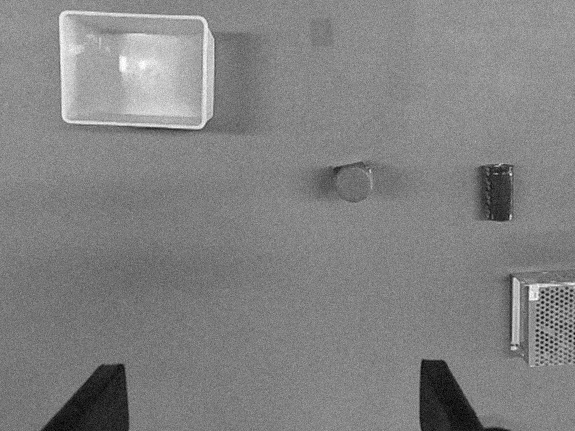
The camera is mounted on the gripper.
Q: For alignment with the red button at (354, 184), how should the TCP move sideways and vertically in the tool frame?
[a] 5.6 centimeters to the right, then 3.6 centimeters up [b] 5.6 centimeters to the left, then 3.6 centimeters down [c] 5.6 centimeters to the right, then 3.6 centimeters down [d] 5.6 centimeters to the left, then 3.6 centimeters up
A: a
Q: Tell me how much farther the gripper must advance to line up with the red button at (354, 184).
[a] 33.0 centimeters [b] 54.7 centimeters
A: a
